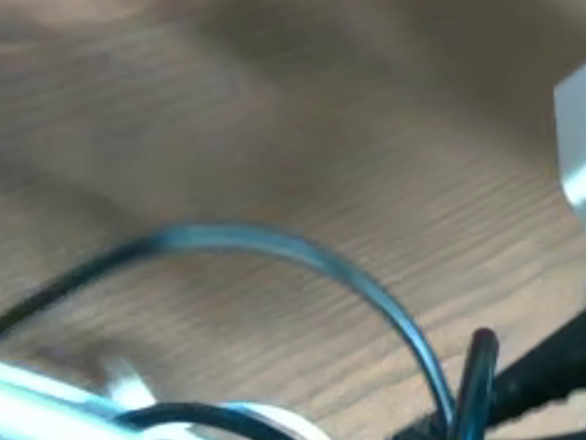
The spot at (358, 272) has a depth from the camera of 339 millimeters.
The estimated depth of the spot at (338, 339) from the camera is 332 millimeters.
A straight line from the spot at (326, 11) to the spot at (130, 309) would be 156 millimeters long.
The image puts the spot at (130, 309) at a depth of 302 millimeters.
From where the picture was taken, the spot at (247, 351) is about 316 millimeters away.
In this image, the depth of the spot at (80, 167) is roughly 307 millimeters.
A straight line from the spot at (247, 351) to the spot at (80, 167) would be 88 millimeters long.
